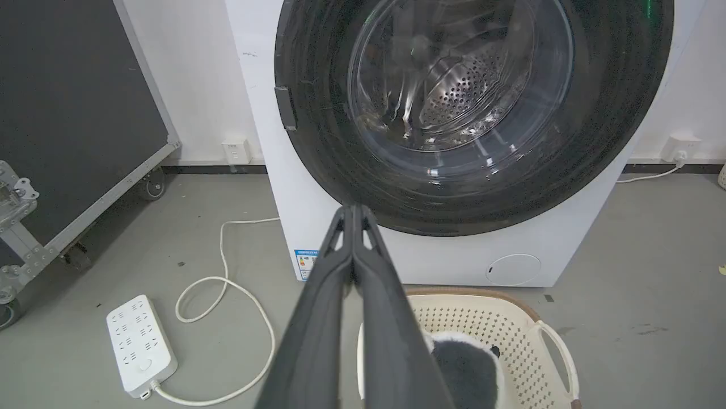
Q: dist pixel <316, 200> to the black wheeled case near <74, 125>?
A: 72.0 cm
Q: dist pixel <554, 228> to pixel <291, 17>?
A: 56.1 cm
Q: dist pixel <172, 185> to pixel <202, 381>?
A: 87.2 cm
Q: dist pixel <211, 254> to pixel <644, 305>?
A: 111.1 cm
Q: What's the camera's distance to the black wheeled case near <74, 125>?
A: 69.5 cm
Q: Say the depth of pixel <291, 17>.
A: 32.9 cm
